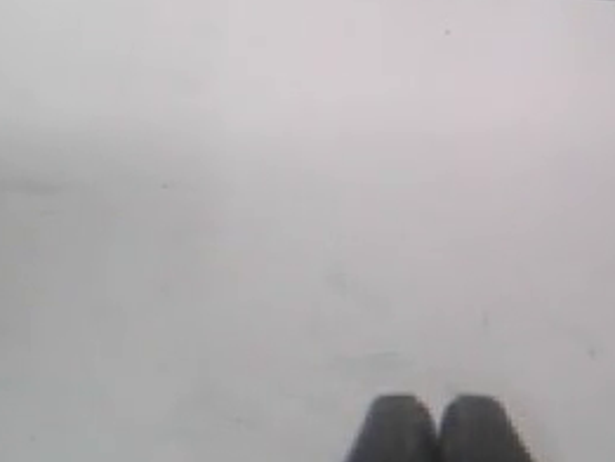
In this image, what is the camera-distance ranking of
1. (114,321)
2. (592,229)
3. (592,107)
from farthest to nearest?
(592,107)
(592,229)
(114,321)

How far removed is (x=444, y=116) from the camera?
1.967 feet

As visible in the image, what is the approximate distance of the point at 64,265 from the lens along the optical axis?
466 mm

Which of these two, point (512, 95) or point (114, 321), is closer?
point (114, 321)

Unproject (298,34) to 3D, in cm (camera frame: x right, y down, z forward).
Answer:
(-0.5, -11.1, 65.5)

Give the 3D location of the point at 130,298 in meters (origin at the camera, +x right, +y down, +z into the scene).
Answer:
(-0.067, 0.025, 0.455)

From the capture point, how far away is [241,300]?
461mm

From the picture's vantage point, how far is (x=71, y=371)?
42.1 centimetres

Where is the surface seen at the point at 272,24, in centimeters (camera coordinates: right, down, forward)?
(-2.0, -11.7, 66.0)

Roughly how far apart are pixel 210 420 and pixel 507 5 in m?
0.41

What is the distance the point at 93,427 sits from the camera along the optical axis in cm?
40.0

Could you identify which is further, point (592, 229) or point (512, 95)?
point (512, 95)

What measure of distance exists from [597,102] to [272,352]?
28.5 cm

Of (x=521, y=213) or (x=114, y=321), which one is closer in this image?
(x=114, y=321)

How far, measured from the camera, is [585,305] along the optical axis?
0.48 metres

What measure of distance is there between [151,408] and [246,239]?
0.10 meters

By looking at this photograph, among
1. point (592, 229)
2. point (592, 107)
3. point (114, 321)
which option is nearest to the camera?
point (114, 321)

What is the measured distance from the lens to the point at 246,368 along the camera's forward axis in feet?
1.41

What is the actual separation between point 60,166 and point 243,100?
0.11 metres

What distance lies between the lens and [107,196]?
0.51 m

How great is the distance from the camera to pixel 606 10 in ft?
2.43

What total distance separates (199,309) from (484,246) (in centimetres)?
13.4

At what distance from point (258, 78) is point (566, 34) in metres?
0.21
